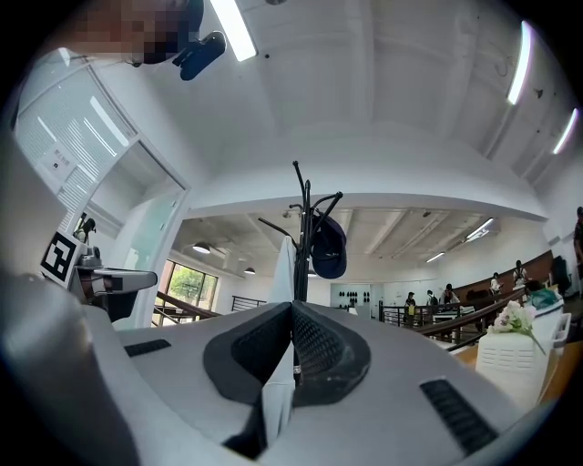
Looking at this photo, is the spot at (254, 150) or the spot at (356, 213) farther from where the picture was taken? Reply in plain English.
The spot at (356, 213) is the more distant one.
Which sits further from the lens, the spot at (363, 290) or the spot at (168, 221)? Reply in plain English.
The spot at (363, 290), I'd say.
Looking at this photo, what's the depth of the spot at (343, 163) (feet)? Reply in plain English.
The spot at (343, 163) sits about 4.7 feet away.
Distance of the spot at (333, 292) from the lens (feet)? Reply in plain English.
Looks like 19.0 feet.
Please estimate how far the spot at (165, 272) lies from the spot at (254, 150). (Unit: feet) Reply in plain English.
About 17.4 feet, straight-line.
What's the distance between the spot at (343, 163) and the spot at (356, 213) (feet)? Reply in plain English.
Somewhere around 8.5 feet.
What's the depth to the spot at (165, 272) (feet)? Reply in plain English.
Maybe 12.9 feet.
